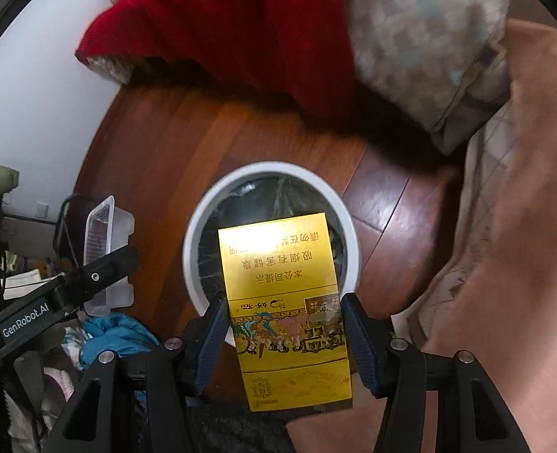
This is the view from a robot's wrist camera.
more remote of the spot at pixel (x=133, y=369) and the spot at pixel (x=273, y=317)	The spot at pixel (x=273, y=317).
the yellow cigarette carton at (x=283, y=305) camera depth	4.3 inches.
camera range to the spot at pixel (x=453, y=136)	14.0 inches.
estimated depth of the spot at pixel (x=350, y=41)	11.1 inches.
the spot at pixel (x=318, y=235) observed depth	4.6 inches.
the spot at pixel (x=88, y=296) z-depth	4.1 inches.
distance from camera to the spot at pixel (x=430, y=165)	18.4 inches.
